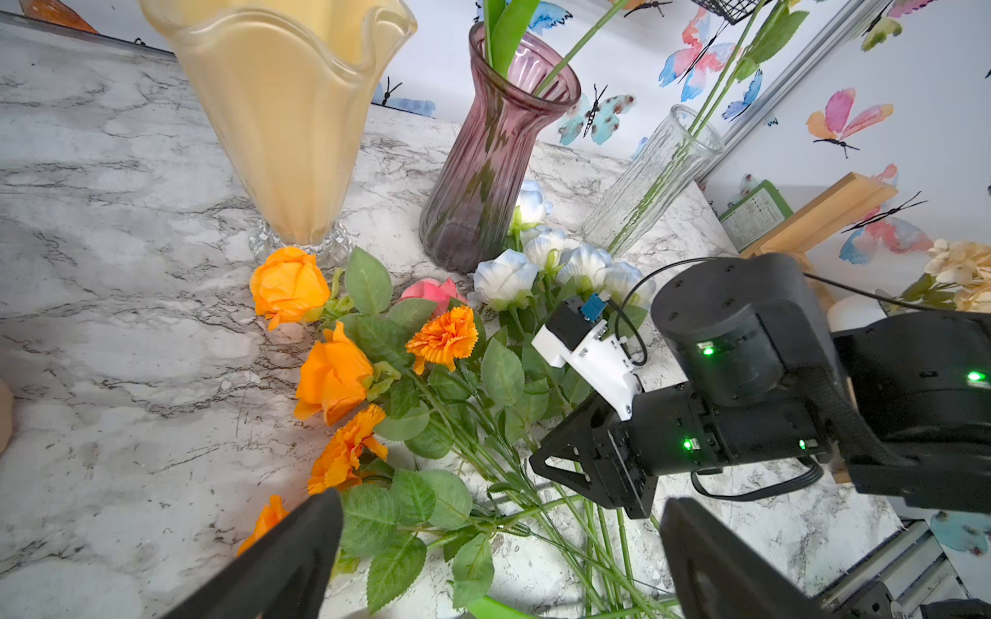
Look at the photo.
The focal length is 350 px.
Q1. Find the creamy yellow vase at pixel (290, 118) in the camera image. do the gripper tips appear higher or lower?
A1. lower

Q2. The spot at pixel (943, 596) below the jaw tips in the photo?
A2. yes

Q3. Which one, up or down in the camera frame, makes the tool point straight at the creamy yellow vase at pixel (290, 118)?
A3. up

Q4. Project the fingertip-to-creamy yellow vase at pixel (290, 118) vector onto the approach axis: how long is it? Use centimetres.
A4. 17.0

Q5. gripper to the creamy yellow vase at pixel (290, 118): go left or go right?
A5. left

